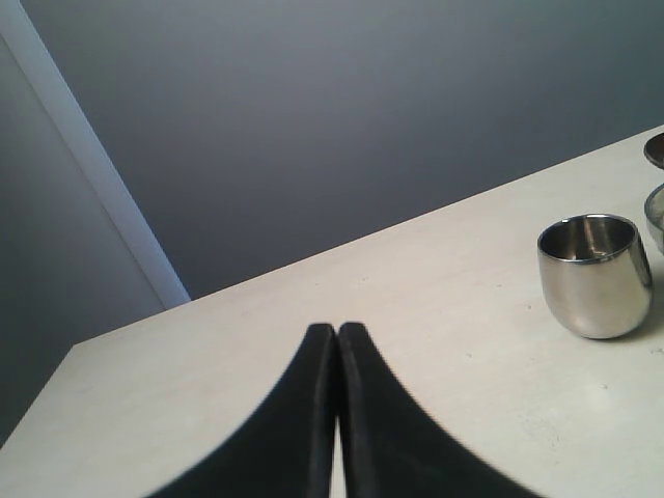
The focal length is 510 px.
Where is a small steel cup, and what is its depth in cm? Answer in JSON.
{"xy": [595, 275], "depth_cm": 37.2}
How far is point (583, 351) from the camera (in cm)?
40.1
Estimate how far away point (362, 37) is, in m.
0.86
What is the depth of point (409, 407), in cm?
8.1
